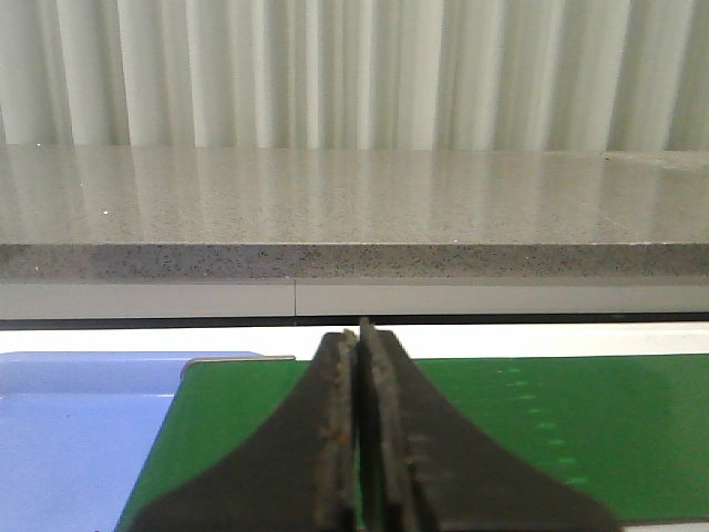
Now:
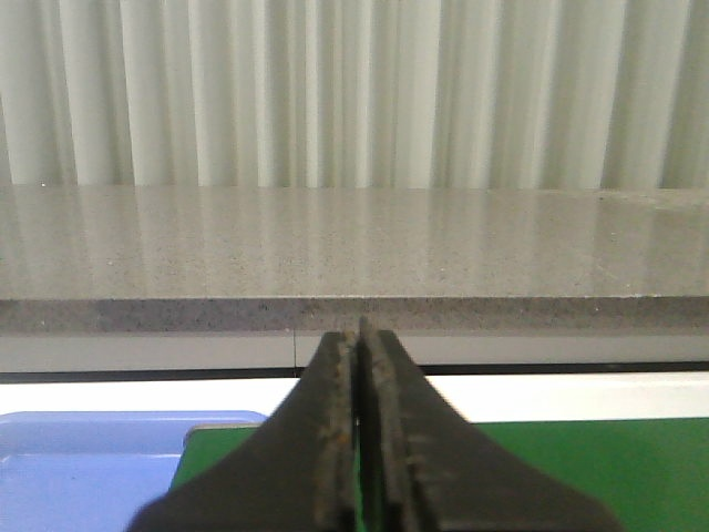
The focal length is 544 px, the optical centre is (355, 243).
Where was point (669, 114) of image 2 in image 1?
[678, 72]
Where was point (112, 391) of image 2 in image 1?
[108, 338]
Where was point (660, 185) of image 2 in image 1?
[667, 148]
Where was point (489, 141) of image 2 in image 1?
[493, 100]
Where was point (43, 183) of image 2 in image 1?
[38, 143]
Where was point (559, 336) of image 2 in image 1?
[565, 285]
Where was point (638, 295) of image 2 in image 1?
[647, 242]
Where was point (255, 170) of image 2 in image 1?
[254, 130]
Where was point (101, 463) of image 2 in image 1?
[97, 404]
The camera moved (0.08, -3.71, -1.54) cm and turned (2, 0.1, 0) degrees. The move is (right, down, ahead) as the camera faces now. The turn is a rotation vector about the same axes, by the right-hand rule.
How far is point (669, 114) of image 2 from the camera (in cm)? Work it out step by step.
In image 1: (678, 72)
Lens distortion: small
Without the rotation = (678, 72) rotated by (-2, -0.1, 0) degrees = (673, 93)
Parallax in y = 93 - 114 = -21 px
Pixels from centre = 93 - 243 = -150 px
Depth = (focal length · move down - pixels from centre · move ahead) / parallax = (544 · (-3.71) - (-150) · (-1.54)) / (-21) = (-2018.24 - 231) / (-21) = -2249.24 / (-21) = 107.1 cm
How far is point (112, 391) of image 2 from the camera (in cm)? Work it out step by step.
In image 1: (108, 338)
Lens distortion: small
Without the rotation = (108, 338) rotated by (-2, -0.1, 0) degrees = (105, 358)
Parallax in y = 358 - 391 = -33 px
Pixels from centre = 358 - 243 = 115 px
Depth = (focal length · move down - pixels from centre · move ahead) / parallax = (544 · (-3.71) - 115 · (-1.54)) / (-33) = (-2018.24 - (-177.1)) / (-33) = -1841.14 / (-33) = 55.8 cm
